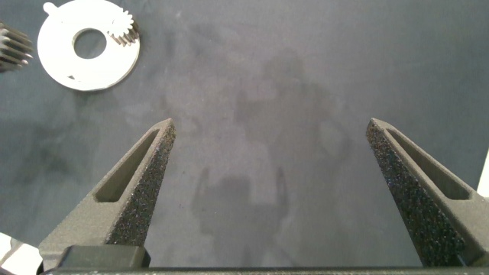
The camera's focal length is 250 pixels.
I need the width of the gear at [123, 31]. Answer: Approximately 3.8 cm.
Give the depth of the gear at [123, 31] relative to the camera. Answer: The gear at [123, 31] sits about 34.0 cm away.
